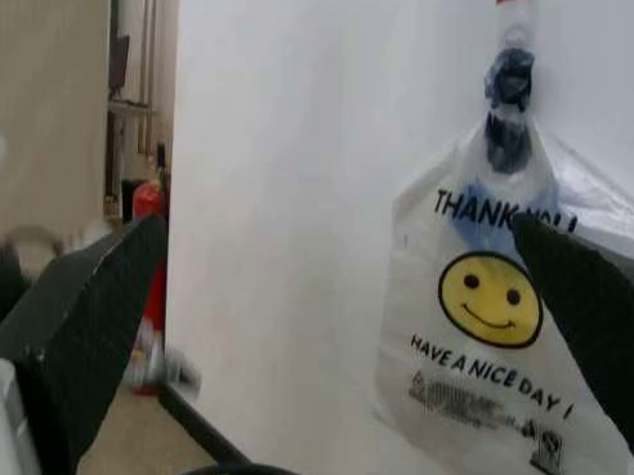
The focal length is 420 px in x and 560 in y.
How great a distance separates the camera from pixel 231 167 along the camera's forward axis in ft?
2.83

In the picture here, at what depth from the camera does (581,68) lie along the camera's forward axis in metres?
0.46

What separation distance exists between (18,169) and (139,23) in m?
1.87

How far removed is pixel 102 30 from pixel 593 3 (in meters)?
2.14

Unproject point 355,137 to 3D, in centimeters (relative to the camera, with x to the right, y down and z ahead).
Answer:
(5.8, -11.8, 65.7)

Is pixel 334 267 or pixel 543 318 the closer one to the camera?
pixel 543 318

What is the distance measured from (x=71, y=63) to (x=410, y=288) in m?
2.00

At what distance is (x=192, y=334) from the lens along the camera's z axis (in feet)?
3.19

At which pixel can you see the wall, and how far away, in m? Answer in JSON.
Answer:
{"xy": [311, 98], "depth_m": 0.715}

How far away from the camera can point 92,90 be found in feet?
6.56

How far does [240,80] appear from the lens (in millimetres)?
836

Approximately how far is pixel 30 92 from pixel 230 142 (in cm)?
154.2

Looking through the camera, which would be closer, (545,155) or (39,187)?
(545,155)

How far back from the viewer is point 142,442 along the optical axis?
0.93m

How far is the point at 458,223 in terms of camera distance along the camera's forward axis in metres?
0.54

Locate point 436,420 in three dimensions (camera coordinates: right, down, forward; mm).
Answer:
(158, 184, 576)

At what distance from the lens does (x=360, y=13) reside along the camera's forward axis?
25.40 inches

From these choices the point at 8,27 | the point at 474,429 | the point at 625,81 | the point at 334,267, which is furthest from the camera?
the point at 8,27
